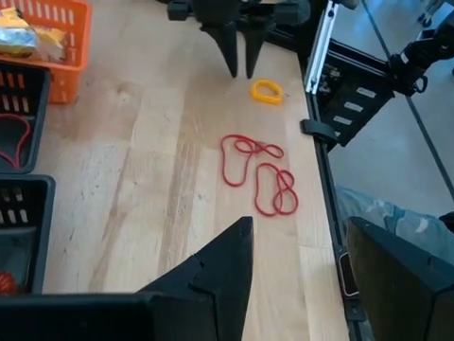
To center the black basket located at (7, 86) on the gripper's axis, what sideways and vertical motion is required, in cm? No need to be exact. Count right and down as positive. (-24, -4)
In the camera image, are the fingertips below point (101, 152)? yes
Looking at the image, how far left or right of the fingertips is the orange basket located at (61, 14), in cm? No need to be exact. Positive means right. -23
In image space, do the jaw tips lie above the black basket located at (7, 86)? no
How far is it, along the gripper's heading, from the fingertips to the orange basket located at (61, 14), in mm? 264
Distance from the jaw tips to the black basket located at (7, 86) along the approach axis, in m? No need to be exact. 0.17
